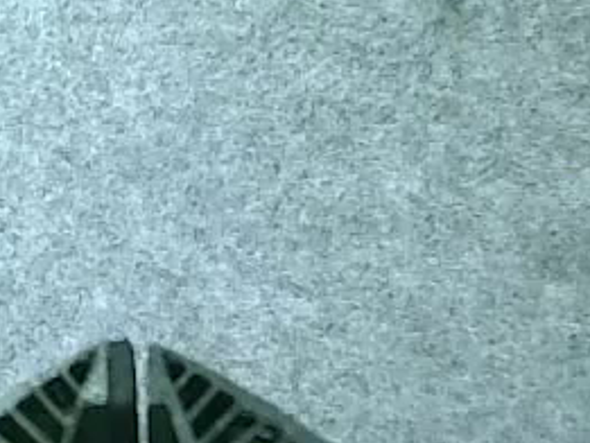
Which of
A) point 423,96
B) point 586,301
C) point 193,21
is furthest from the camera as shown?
point 193,21

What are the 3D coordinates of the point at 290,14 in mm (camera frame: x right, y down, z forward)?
(-1, -63, 310)

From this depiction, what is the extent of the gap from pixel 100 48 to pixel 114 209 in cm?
5.7

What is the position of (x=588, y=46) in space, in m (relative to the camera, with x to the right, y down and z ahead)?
(0.077, -0.046, 0.277)

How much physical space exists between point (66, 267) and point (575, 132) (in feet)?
0.503

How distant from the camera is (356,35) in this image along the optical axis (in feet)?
0.987

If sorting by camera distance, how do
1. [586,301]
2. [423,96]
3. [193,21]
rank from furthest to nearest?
[193,21]
[423,96]
[586,301]

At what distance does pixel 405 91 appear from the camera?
0.955 ft

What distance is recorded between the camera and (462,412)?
0.862ft

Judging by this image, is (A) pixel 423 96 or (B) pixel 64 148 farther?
(B) pixel 64 148

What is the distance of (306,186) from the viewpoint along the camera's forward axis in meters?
0.293

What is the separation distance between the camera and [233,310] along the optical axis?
0.952ft

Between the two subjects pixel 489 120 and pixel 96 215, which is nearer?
pixel 489 120

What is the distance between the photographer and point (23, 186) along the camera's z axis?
1.073ft

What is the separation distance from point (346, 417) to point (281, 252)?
50 mm

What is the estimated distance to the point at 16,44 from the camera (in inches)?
13.56

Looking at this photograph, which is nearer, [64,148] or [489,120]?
[489,120]

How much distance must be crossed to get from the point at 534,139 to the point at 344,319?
0.069m

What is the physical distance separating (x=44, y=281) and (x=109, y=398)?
0.198 m

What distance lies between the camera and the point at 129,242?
308 millimetres

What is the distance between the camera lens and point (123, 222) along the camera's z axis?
0.311m

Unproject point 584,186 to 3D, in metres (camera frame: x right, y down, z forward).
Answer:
(0.073, -0.009, 0.268)

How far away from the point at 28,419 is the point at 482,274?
172 millimetres
